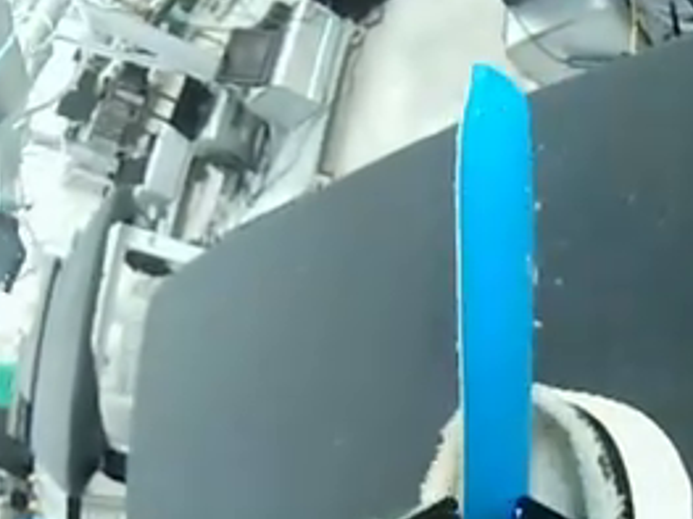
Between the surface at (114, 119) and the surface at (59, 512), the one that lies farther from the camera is the surface at (114, 119).
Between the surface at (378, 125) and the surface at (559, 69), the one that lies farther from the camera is the surface at (378, 125).
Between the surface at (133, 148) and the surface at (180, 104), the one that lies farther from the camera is the surface at (133, 148).
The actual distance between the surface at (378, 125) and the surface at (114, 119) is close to 257 centimetres.
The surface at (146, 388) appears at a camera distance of 60 centimetres.
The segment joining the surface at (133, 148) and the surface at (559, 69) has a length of 335 centimetres.
